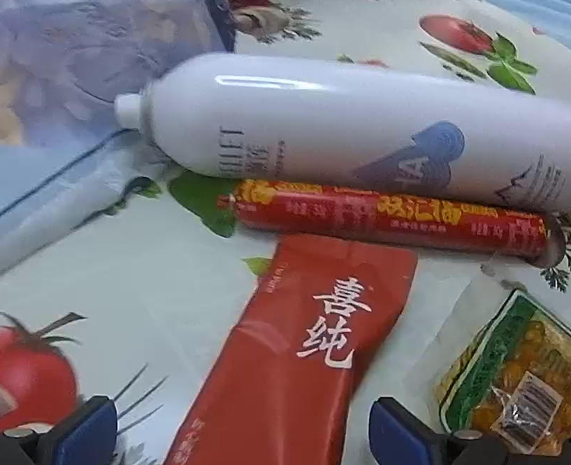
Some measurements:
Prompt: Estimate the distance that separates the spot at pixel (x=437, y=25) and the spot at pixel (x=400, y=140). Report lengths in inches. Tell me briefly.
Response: roughly 9.7 inches

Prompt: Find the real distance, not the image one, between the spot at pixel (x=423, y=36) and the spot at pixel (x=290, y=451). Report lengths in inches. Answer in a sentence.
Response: That's roughly 13.6 inches.

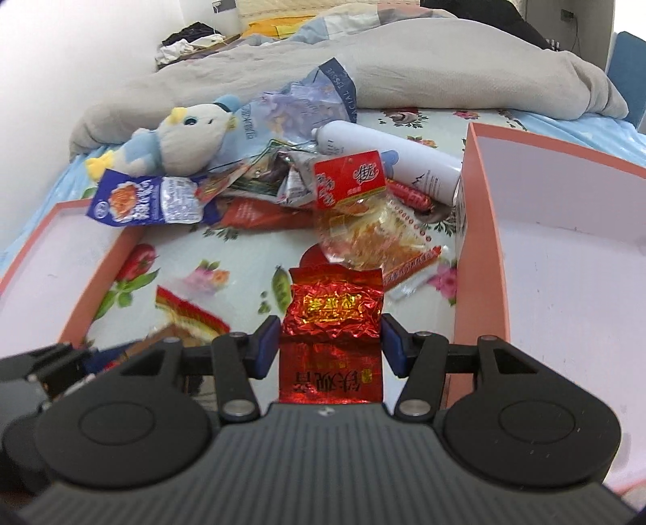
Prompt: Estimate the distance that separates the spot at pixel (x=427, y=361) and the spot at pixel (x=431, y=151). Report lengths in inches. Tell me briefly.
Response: roughly 12.1 inches

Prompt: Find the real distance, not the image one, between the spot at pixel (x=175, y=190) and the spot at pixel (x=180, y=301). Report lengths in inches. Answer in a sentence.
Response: That's roughly 8.9 inches.

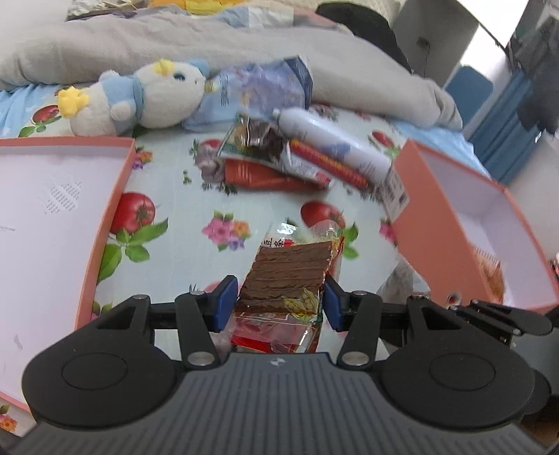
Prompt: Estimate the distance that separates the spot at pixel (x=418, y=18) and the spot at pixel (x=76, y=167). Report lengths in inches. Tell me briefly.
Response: roughly 95.9 inches

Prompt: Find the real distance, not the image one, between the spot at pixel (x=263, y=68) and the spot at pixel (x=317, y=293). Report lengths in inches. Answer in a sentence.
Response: That's roughly 18.6 inches.

